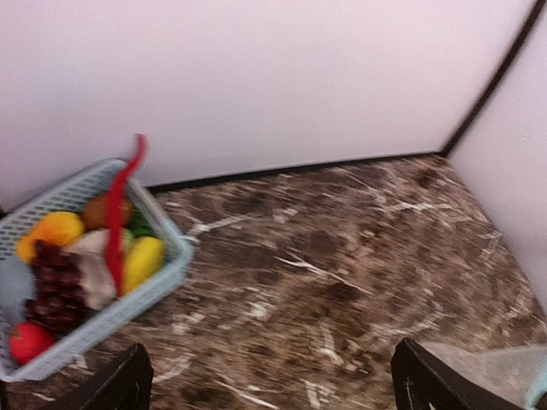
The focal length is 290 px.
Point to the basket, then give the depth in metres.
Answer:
(127, 307), 0.323 metres

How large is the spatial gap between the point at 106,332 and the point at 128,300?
0.072 meters

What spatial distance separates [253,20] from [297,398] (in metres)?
0.511

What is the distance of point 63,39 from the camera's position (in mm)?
257

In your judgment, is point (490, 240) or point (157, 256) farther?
point (490, 240)

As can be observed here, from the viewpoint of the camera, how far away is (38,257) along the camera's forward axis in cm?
28.8

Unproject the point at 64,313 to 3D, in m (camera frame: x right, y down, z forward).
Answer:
(-0.241, 0.129, 0.277)

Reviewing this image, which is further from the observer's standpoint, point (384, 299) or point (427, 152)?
point (427, 152)

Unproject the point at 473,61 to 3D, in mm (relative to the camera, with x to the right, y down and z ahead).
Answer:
(519, -363, 542)

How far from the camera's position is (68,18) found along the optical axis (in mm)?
241

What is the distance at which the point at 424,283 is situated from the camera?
48.9 cm

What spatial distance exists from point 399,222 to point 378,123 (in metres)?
0.228

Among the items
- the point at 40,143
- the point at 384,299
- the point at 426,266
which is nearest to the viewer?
the point at 40,143

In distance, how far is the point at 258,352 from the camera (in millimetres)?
364

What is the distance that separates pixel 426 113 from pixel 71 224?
0.794 m

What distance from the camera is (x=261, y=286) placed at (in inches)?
16.80

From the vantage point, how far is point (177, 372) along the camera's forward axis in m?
0.323

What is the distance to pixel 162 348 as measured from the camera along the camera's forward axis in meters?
0.338
